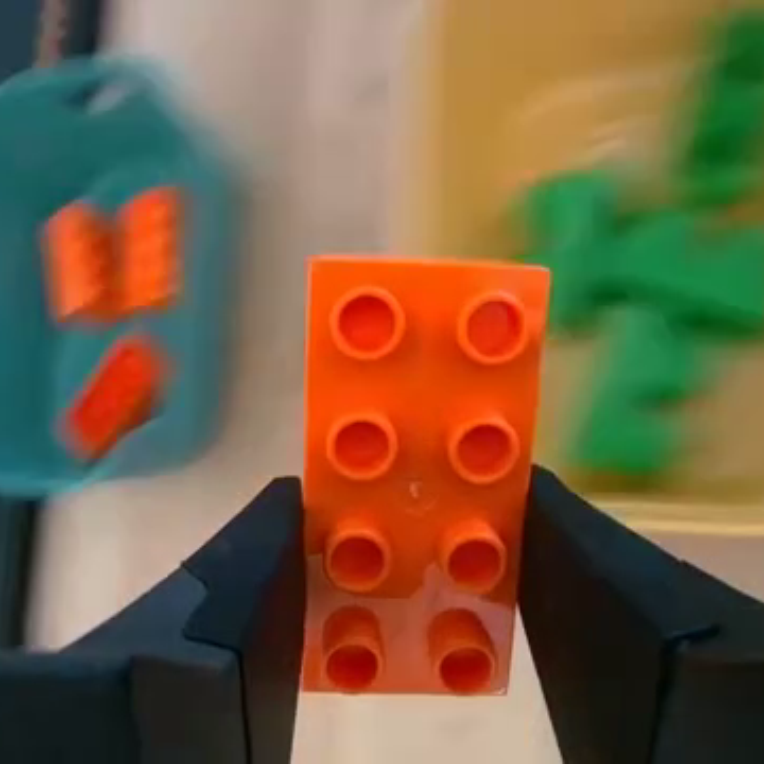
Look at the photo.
(1) I need the length of the orange block at (423, 327).
A) 6.2 cm
B) 3.0 cm
Solution: A
(2) Before I do anything, I need to know how wide the orange block at (423, 327) is.
A) 1.2 cm
B) 3.1 cm
C) 1.9 cm
D) 0.8 cm
Solution: B
(3) Tell me the distance between the teal bin at (79, 134) and the green block at (574, 200).
A) 47.6 cm
B) 27.3 cm
Solution: B
(4) What distance separates the yellow bin at (550, 81) from the camera?
A) 14.6 cm
B) 29.9 cm
C) 61.0 cm
Solution: B
(5) which one is more distant the green block at (574, 200) or the teal bin at (79, 134)
A) the green block
B) the teal bin
Solution: B
